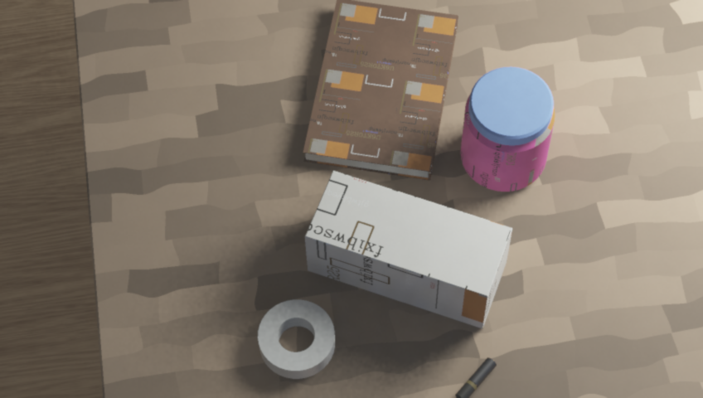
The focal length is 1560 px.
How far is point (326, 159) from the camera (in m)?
1.421
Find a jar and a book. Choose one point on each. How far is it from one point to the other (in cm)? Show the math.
Jar: at (507, 128), depth: about 132.7 cm
Book: at (381, 89), depth: about 144.1 cm
Gap in the image plane: about 11.3 cm
Depth gap = 144.1 - 132.7 = 11.4 cm
Total distance = sqrt(gap in the image plane^2 + depth gap^2) = sqrt(11.3^2 + 11.4^2) = 16.1 cm
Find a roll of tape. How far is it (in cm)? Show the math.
Pixel: (288, 319)
Edges: (296, 299), (296, 378)
Apparent span = 378 - 299 = 79 px
Physical span: about 6.8 cm
Depth = focal length * physical span / apparent span = 1560 * 6.8 / 79 = 134.3 cm
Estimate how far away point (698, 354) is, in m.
1.336
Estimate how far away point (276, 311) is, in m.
1.339
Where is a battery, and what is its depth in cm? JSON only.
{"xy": [476, 379], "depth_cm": 131.7}
